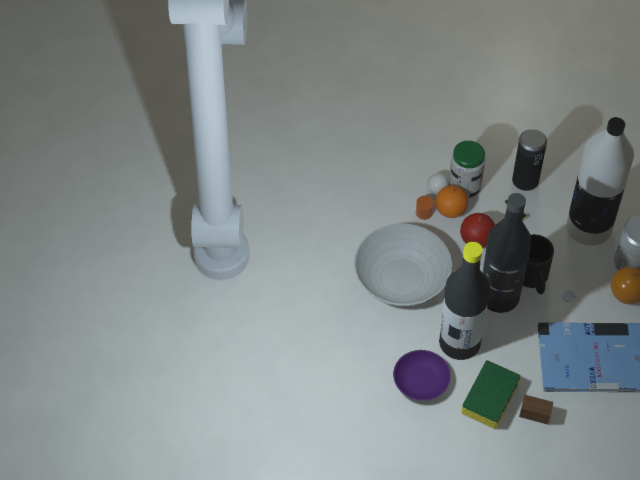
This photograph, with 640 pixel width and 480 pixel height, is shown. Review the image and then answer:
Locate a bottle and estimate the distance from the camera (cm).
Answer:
(507,257), 223.8 cm

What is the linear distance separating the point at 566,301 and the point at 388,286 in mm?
331

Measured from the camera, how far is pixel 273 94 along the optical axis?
269.9cm

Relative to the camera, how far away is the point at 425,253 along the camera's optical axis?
8.026 ft

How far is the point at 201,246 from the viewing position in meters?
2.375

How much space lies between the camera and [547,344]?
7.665 ft

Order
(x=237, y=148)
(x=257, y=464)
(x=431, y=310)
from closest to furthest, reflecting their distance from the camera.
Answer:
(x=257, y=464)
(x=431, y=310)
(x=237, y=148)

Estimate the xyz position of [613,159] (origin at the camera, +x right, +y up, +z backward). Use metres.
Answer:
(0.515, 0.141, -2.268)

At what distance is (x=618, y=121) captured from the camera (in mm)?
2242

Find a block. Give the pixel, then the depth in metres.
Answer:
[536, 409], 2.240 metres

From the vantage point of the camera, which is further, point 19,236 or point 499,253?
point 19,236

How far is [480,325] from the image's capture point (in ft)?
7.398

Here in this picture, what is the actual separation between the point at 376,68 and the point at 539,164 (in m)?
0.451

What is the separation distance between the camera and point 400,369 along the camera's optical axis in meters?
2.313

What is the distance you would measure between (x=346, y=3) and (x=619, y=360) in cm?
102.5

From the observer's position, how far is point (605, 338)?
234.1 cm

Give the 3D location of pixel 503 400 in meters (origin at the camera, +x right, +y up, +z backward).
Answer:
(0.319, -0.279, -2.251)

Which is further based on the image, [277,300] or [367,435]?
[277,300]

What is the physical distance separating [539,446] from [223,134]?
2.514ft
